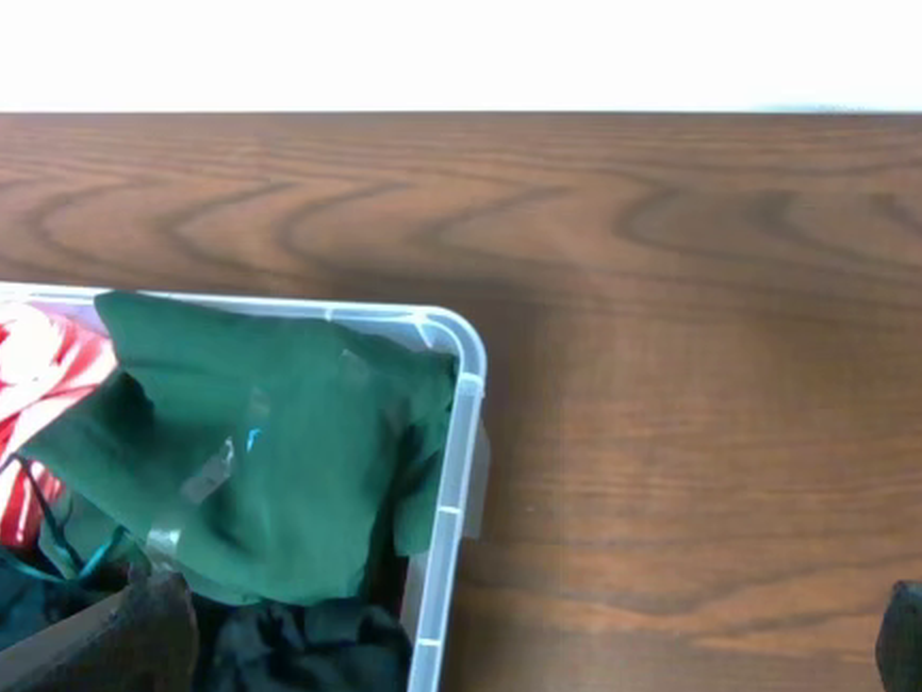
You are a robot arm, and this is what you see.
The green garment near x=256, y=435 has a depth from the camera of 298 mm.
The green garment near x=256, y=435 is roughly 120 mm across.
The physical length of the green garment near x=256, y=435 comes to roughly 175 mm.
